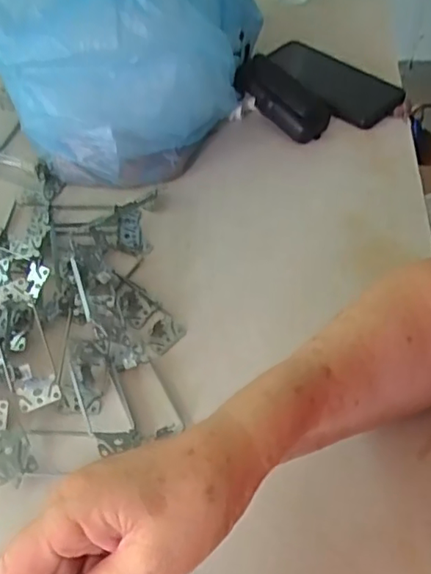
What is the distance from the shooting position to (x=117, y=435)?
402 millimetres

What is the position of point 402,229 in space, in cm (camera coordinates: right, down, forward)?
(17.6, -5.1, 56.0)

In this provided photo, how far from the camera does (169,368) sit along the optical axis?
0.46 m

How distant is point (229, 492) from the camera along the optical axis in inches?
10.23

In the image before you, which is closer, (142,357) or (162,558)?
(162,558)

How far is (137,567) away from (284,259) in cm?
34.8

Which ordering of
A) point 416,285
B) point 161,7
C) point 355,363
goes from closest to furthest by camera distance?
point 355,363
point 416,285
point 161,7

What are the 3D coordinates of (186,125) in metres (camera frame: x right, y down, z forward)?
(-0.028, -0.150, 0.584)

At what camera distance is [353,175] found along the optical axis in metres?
0.60

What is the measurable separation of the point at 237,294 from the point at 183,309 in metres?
0.05

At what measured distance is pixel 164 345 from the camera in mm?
471

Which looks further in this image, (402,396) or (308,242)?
(308,242)

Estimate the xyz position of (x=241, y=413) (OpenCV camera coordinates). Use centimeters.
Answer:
(1.3, 6.5, 28.9)

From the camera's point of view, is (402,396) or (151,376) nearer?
(402,396)

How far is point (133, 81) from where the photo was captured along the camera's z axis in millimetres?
548

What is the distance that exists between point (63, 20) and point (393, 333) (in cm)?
40.2

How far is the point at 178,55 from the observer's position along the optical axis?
545 mm

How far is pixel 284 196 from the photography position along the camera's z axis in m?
0.57

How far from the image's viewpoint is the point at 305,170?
1.963 feet

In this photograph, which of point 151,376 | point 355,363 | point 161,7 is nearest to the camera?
point 355,363

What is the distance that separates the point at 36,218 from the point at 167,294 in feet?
0.53

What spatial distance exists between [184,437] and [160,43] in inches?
15.17

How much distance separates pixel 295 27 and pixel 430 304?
0.62 meters
